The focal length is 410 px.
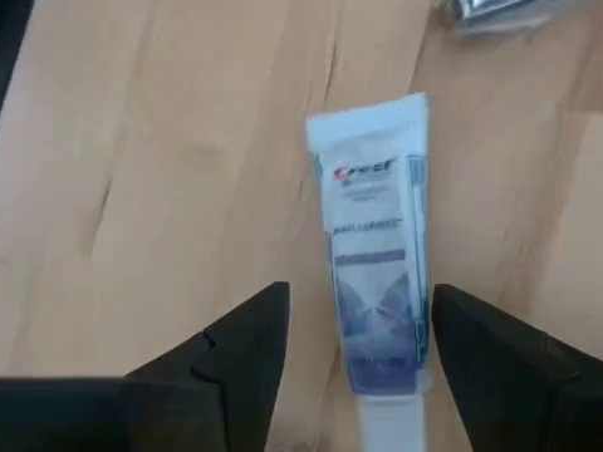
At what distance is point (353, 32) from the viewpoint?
129 mm

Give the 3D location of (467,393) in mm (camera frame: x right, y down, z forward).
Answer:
(35, 36, 83)

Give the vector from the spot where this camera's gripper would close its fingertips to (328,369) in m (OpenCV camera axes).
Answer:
(-0.010, 0.024, 0.014)

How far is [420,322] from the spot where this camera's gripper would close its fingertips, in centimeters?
1.5

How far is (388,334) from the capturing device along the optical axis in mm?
101

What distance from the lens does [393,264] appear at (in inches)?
3.92

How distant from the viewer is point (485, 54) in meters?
0.118

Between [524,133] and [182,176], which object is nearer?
[524,133]

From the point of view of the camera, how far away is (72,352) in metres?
0.144

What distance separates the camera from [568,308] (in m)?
0.107

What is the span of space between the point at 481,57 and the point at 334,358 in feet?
0.330

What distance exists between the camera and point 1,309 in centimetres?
15.3

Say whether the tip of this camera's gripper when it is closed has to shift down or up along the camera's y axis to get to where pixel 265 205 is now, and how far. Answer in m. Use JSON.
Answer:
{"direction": "up", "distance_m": 0.026}

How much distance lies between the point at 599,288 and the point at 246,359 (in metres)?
0.098

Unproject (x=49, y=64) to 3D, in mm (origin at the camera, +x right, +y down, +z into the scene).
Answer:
(-93, -60, 157)

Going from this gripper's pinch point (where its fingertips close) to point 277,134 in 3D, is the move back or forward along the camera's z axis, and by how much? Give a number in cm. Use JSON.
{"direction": "forward", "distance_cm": 2.4}

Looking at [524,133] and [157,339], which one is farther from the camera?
[157,339]

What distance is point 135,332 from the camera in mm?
139

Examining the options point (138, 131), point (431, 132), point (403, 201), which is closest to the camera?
point (403, 201)

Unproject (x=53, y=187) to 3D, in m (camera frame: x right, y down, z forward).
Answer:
(-0.088, -0.014, 0.152)

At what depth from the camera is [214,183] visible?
13.6 cm

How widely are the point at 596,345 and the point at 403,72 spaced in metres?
0.096

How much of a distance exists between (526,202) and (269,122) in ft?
0.270

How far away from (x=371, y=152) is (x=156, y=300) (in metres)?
0.086

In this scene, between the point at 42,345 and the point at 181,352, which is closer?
the point at 181,352

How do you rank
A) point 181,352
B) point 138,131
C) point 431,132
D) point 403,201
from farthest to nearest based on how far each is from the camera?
point 138,131 > point 431,132 > point 403,201 > point 181,352

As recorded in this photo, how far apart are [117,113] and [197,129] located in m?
0.032
